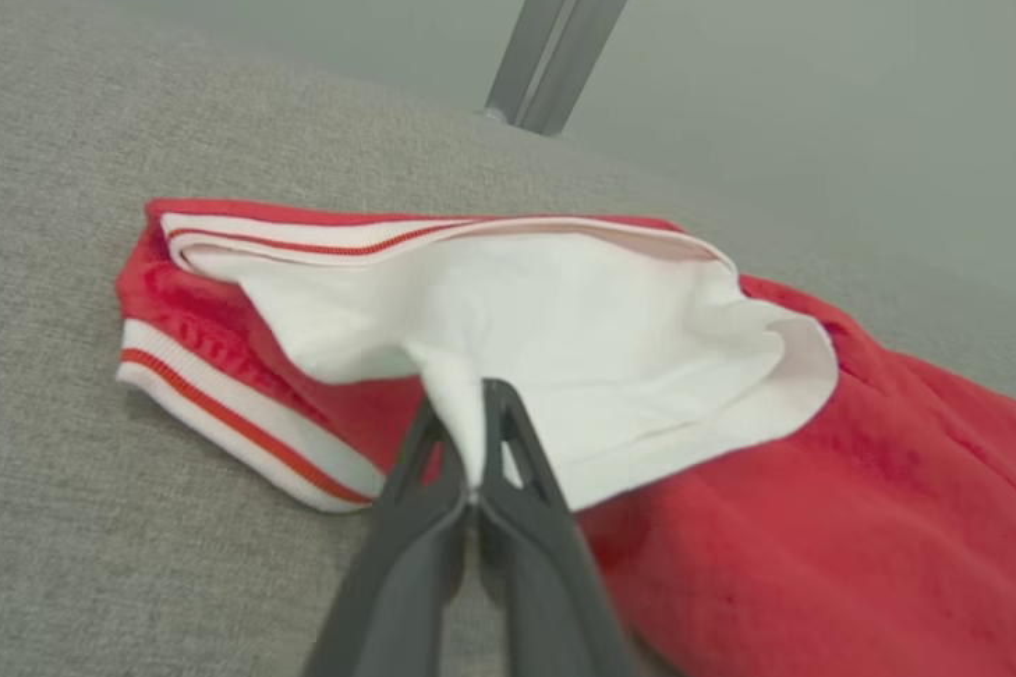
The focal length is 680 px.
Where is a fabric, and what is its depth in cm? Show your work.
Pixel: (669, 374)
Opposite edges: (124, 349), (836, 380)
Apparent size = √((836 − 124)² + (380 − 349)²) = 713 px
Actual size ≈ 15.6 cm
Depth = focal length × actual size / apparent size = 680 × 15.6 / 713 = 14.9 cm
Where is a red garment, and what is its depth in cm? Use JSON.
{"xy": [948, 582], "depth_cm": 16.5}
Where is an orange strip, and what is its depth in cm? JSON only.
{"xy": [137, 355], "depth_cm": 14.4}
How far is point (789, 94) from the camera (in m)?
0.609
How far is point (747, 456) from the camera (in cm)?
17.0
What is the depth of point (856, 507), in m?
0.171
